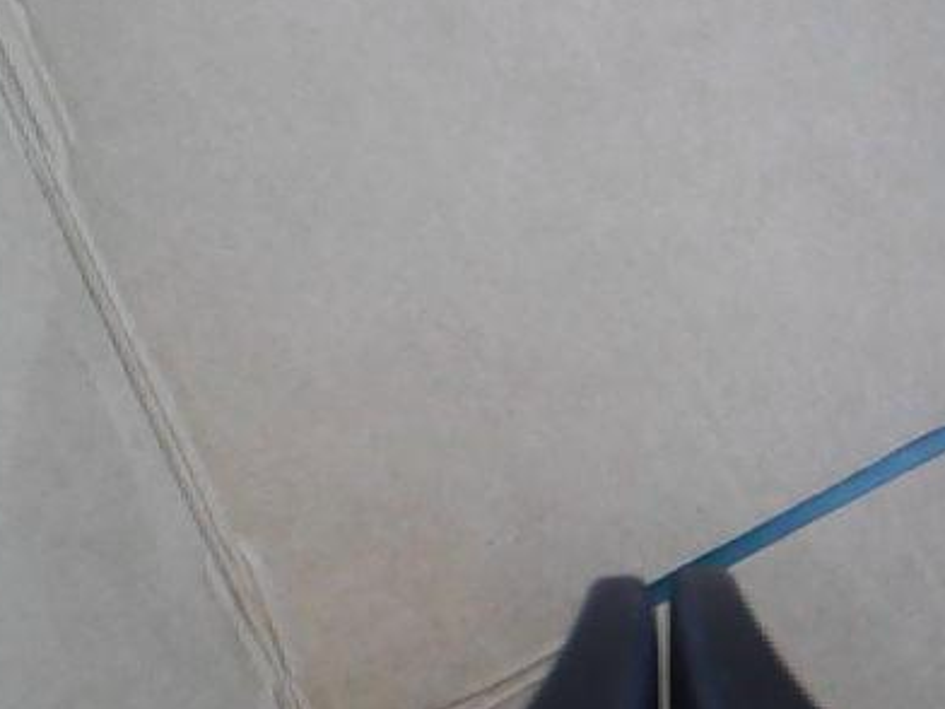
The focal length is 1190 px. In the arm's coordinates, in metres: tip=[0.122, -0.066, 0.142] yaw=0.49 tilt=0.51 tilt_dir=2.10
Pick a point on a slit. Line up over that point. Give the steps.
Slit: pixel (852, 495)
Going straight down, the gripper lands at: (669, 611)
Error right in the image: about 0.030 m
Error up in the image: about 0.018 m
Image right, in the arm's axes = (cos(yaw), sin(yaw)) = (cos(0.49), sin(0.49)) = (0.882, 0.471)
Image up, in the arm's axes = (-sin(yaw), cos(yaw)) = (-0.471, 0.882)
Move = error right * image right + error up * image up = 0.030 * (0.882, 0.471) + 0.018 * (-0.471, 0.882) = (0.018, 0.030) m
New position = tip + move = (0.122, -0.066) + (0.018, 0.030) = (0.140, -0.036) m
Length of the move = sqrt(0.018^2 + 0.030^2) = 0.035 m
Lined up before moving (within 0.02 m)? 0.035 >= 0.02, so no
